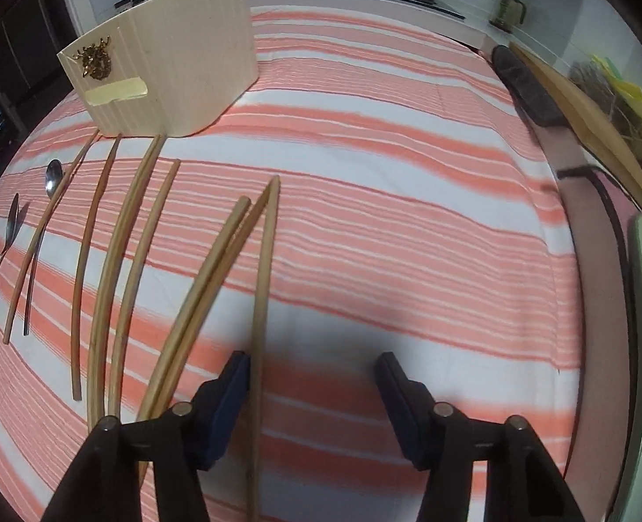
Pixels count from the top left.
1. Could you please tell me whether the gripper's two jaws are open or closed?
The gripper's jaws are open, with a wide gap between them.
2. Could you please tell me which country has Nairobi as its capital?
Kenya
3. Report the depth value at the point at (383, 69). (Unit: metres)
0.241
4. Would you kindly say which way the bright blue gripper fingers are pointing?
The gripper fingers are actually black rather than bright blue, and they point up into the picture.
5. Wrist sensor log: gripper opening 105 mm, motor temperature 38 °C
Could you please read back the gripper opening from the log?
105 mm
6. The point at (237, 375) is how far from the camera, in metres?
0.093
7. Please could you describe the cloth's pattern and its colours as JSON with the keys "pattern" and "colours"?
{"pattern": "stripes", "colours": ["orange-pink", "white"]}
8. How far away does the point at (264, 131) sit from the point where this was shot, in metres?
0.183
